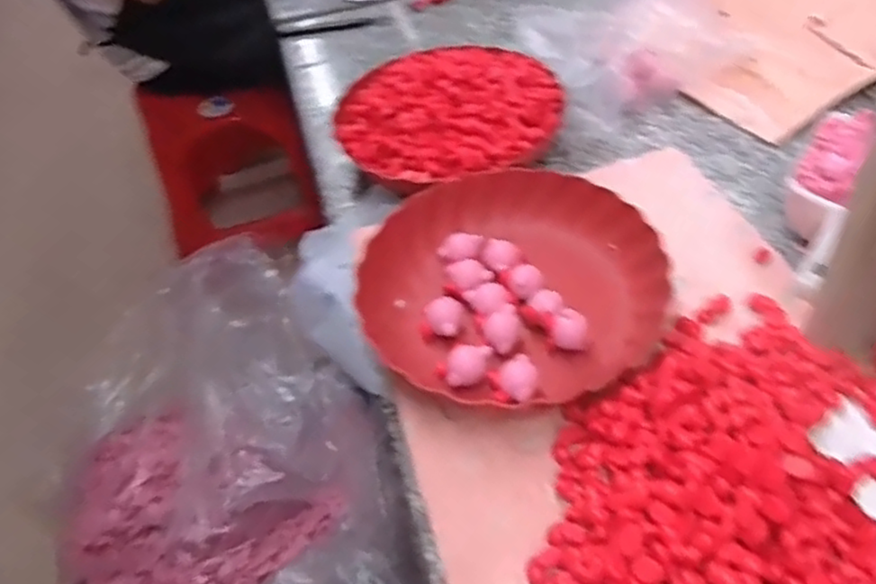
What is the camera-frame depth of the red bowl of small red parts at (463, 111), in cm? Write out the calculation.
Edge pixels: (336, 140), (562, 87)
True size parallel to the image plane ≈ 23.9 cm
Size in the image = √((562 - 336)² + (140 - 87)²) = 232 px
Focal length ≈ 690 px
Depth = focal length × true size / size in the image = 690 × 23.9 / 232 = 71.1 cm
